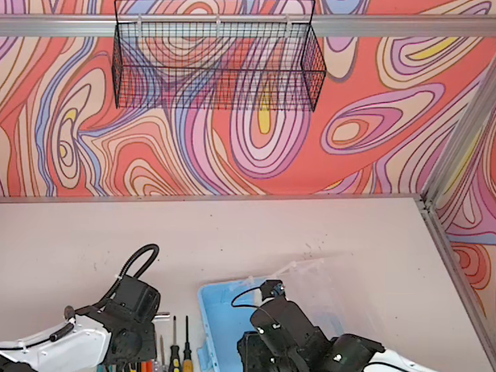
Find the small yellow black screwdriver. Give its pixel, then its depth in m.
(175, 350), 0.957 m
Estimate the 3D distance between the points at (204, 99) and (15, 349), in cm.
75.7
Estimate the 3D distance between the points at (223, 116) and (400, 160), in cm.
46.3
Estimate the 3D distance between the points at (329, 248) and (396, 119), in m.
0.33
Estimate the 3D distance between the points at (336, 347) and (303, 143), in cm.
67.8
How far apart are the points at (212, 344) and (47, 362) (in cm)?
41.4
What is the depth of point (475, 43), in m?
0.98
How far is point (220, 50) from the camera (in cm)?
99.2
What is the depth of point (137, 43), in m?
0.99
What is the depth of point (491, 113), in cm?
105.4
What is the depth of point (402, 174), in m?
1.25
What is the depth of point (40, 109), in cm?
108.5
